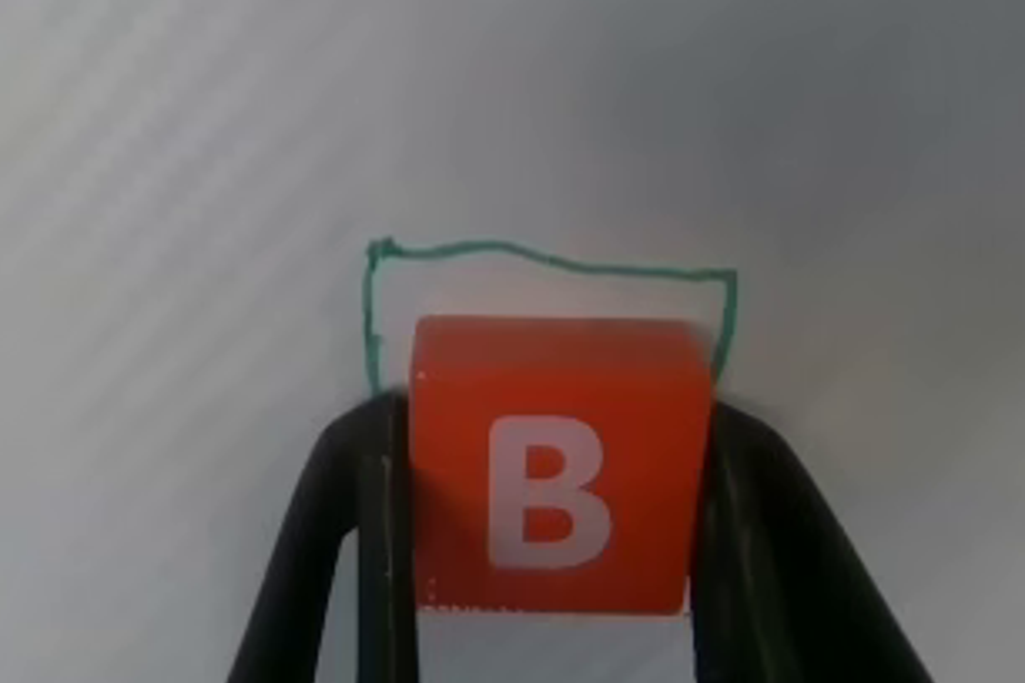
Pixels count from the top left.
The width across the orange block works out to 0.029 metres.
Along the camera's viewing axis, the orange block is 0.108 metres out.
